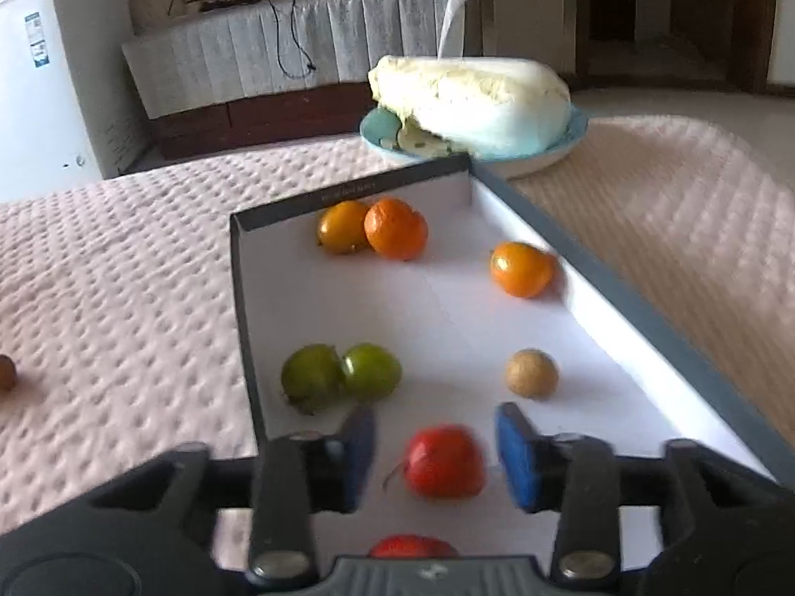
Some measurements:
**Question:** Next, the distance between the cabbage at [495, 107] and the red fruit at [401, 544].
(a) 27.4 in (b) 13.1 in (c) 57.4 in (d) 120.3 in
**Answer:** b

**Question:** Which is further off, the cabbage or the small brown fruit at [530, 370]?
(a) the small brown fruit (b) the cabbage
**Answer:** b

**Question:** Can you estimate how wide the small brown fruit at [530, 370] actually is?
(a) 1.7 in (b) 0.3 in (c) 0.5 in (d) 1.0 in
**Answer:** d

